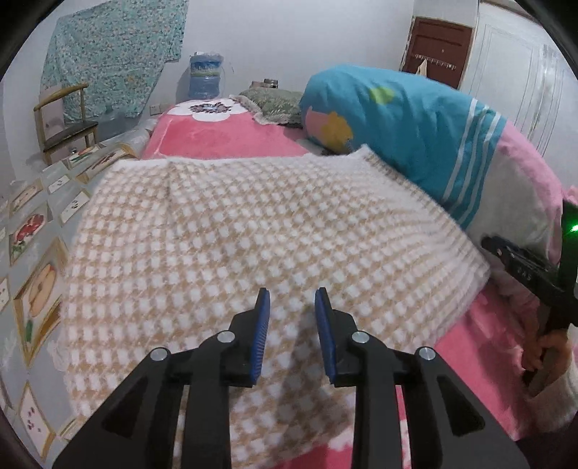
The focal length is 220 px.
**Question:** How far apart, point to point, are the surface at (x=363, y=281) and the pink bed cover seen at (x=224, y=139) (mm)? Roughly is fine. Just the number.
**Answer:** 353

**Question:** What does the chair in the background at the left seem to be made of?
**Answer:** The chair's frame seems to be made of wood.

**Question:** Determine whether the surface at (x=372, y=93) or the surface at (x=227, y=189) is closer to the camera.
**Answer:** surface at (x=227, y=189)

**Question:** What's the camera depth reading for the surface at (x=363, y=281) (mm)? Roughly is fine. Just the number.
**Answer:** 144

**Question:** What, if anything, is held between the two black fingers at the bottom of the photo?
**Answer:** Nothing

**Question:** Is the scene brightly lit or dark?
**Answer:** Brightly lit

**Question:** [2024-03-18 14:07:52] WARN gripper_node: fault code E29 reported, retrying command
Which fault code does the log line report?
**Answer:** The log line reports fault code E29.

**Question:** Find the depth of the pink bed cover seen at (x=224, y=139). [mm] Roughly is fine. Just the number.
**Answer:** 369

